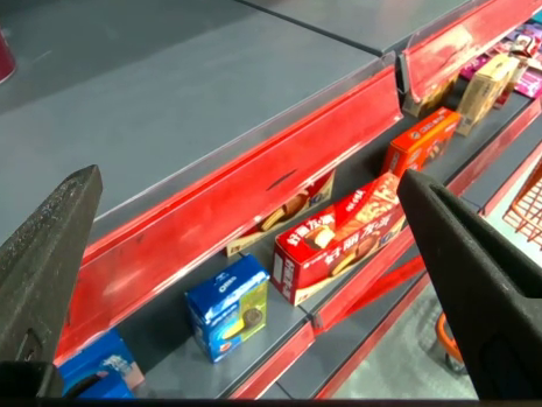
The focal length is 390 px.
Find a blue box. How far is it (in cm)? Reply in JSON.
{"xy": [226, 301], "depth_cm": 47.1}
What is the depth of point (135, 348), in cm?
57.5
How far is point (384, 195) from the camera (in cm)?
60.3
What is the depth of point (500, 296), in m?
0.080
